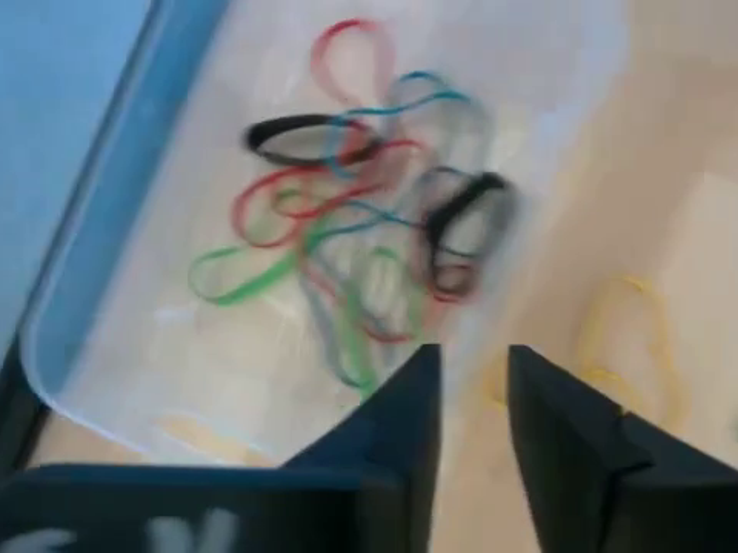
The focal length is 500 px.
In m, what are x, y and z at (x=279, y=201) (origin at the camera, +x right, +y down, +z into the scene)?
(-0.041, -0.035, 0.237)

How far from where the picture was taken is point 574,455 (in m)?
0.065

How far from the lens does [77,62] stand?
0.254m

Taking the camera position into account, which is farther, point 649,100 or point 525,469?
point 649,100

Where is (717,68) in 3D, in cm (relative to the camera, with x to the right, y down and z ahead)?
(15.5, -9.3, 20.8)

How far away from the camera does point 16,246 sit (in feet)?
0.837

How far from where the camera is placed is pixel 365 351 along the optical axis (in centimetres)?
22.9

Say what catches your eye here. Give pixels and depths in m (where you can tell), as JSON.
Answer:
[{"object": "yellow band", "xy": [628, 332]}, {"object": "bin", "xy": [86, 292], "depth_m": 0.253}]

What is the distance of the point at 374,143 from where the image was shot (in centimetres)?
23.0

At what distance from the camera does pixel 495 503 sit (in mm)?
217

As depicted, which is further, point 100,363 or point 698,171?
point 100,363

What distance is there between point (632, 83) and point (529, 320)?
0.116m

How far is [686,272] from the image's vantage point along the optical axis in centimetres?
20.7

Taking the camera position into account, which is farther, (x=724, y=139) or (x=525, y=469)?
(x=724, y=139)

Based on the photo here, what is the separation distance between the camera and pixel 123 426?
248 mm

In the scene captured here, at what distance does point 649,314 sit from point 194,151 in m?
0.224

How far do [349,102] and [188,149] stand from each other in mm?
81

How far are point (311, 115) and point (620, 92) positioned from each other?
13.9cm
